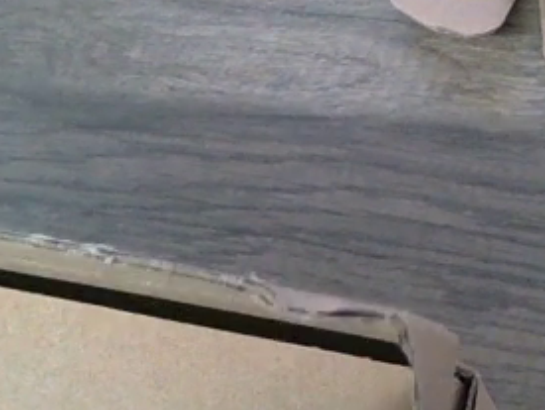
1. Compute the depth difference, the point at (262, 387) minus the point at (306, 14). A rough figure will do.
-21 cm
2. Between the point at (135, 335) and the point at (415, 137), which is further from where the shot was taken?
The point at (415, 137)
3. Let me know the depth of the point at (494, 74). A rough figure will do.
27 cm
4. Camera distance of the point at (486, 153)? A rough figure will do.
26 cm
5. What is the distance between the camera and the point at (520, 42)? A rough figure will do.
27 cm
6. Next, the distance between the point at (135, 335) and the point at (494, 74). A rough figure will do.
19 cm
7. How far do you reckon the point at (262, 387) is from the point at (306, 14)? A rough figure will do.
23 cm
